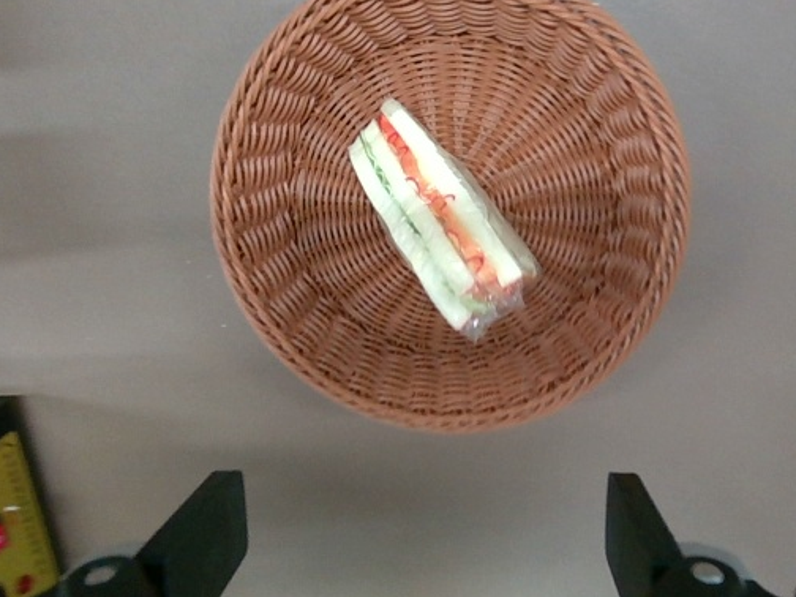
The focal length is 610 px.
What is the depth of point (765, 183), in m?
0.42
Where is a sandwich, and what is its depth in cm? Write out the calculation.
Location: (439, 234)
Edges: (396, 246), (476, 184)
Span in the image = √((476 - 396)² + (246 - 184)²) = 101 px
True span ≈ 5.6 cm
Depth = focal length · true span / span in the image = 610 · 5.6 / 101 = 33.8 cm
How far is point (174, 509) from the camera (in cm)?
50.4
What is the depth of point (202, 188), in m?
0.42
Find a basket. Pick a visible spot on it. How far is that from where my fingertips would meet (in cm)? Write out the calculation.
Where the fingertips would meet: pixel (431, 480), depth ≈ 16.3 cm
Basket: pixel (575, 150), depth ≈ 40.2 cm
Forward = object depth - fingertip depth = 40.2 - 16.3 = 23.9 cm
Right of the fingertips ≈ 7.7 cm
Down from the fingertips ≈ -14.0 cm
Distance = √(forward² + right² + down²) = √(23.9² + 7.7² + (-14.0)²) = 28.7 cm
